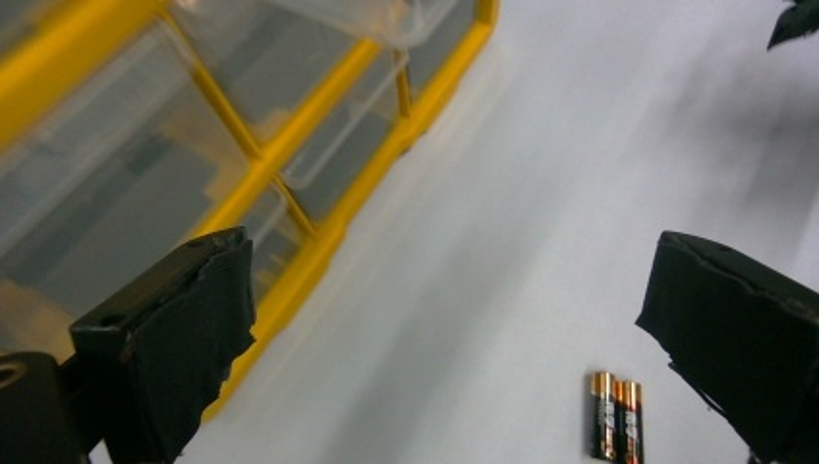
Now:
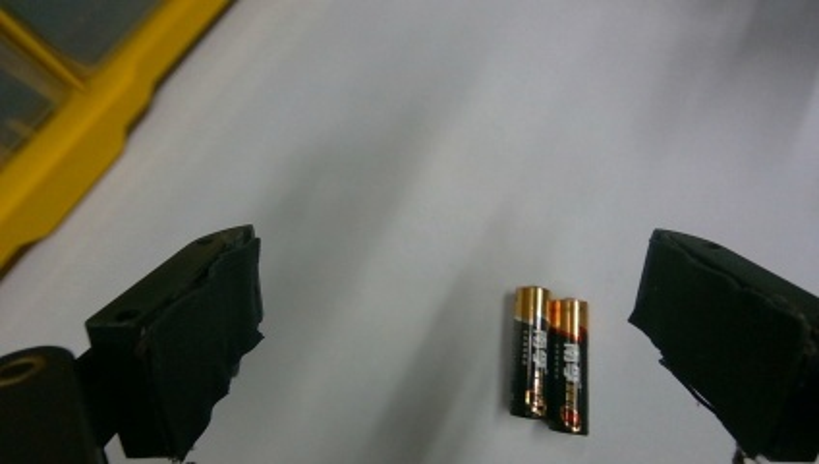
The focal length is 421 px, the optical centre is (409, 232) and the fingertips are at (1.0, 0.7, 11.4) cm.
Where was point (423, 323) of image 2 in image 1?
[529, 393]
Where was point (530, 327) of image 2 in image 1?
[602, 399]
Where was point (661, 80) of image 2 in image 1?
[689, 220]
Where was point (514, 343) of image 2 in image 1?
[591, 409]
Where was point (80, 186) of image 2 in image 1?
[304, 294]
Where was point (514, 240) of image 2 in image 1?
[588, 338]
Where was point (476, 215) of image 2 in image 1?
[561, 319]
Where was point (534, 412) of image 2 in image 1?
[607, 456]
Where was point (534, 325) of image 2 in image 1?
[604, 398]
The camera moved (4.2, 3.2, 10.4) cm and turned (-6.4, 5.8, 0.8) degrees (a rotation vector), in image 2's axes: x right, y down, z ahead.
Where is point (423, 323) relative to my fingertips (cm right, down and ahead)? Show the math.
Match in image 1: (529, 393)
Lens distortion: small
Without the rotation = (529, 393) rotated by (6.4, -5.8, -0.8) degrees = (483, 337)
Parallax in x = 483 - 423 = 60 px
Pixels from centre = 483 - 409 = 74 px
Depth = (focal length * move right - pixels from centre * move ahead) / parallax = (421 * 4.2 - 74 * 10.4) / 60 = (1768.2 - 769.6) / 60 = 998.6 / 60 = 16.6 cm
Right of the camera = (x - centre x) * depth / focal length = (423 - 409) * 16.6 / 421 = 0.6 cm
Down from the camera = (y - centre y) * depth / focal length = (323 - 232) * 16.6 / 421 = 3.6 cm
Offset = (right, down, depth) - fingertips = (0.6, 3.6, 16.6) - (1.0, 0.7, 11.4) = (-0.4, 2.9, 5.2) cm
Is that point where the fingertips would close? no
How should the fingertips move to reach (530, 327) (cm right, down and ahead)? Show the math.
Match in image 1: (602, 399)
Lens distortion: small
Without the rotation = (602, 399) rotated by (6.4, -5.8, -0.8) degrees = (549, 339)
Parallax in x = 549 - 530 = 19 px
Pixels from centre = 549 - 409 = 140 px
Depth = (focal length * move right - pixels from centre * move ahead) / parallax = (421 * 4.2 - 140 * 10.4) / 19 = (1768.2 - 1456) / 19 = 312.2 / 19 = 16.4 cm
Right of the camera = (x - centre x) * depth / focal length = (530 - 409) * 16.4 / 421 = 4.7 cm
Down from the camera = (y - centre y) * depth / focal length = (327 - 232) * 16.4 / 421 = 3.7 cm
Offset = (right, down, depth) - fingertips = (4.7, 3.7, 16.4) - (1.0, 0.7, 11.4) = (3.7, 3.0, 5.0) cm
Is that point where the fingertips would close? no
